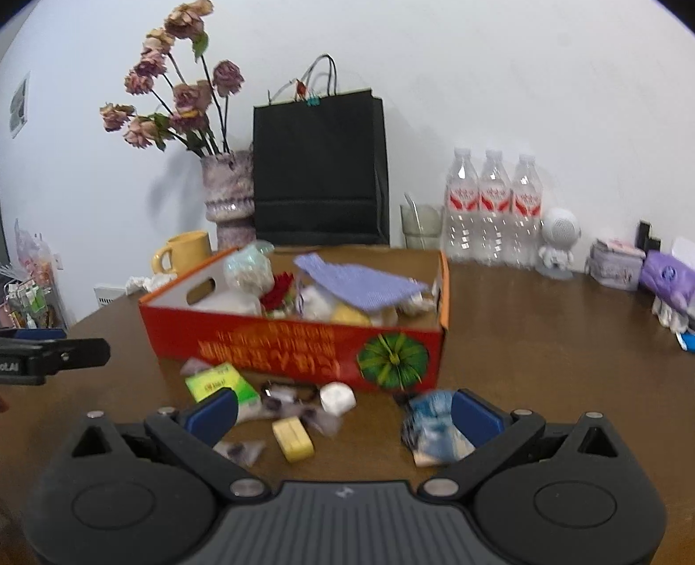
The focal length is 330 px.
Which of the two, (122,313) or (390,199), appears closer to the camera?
(122,313)

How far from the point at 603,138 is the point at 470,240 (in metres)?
0.382

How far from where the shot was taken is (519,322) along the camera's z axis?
15.32 inches

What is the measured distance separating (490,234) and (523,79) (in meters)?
0.335

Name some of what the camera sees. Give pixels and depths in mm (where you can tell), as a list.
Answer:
- white figurine (558, 242): 529 mm
- blue-white packet (434, 432): 204 mm
- yellow block (293, 439): 218 mm
- green packet (221, 384)
- white cube (337, 399): 264 mm
- purple pack (668, 277)

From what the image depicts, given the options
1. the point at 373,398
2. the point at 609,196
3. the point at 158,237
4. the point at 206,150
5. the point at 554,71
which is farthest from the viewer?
the point at 158,237

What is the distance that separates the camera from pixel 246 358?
0.997 ft

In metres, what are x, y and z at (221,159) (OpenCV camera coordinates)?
(-0.255, -0.257, 0.611)

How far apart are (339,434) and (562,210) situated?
0.564m

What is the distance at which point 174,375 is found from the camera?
313mm

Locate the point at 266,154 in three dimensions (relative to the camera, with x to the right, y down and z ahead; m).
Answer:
(-0.157, -0.252, 0.598)

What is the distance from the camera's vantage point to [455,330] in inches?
15.02

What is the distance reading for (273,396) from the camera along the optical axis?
10.68 inches

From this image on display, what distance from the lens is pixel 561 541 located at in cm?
3.2

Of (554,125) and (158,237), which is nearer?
(554,125)

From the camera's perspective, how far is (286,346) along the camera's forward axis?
28.3 cm

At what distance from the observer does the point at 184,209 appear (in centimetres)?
83.5

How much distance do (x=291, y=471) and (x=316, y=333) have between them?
113mm
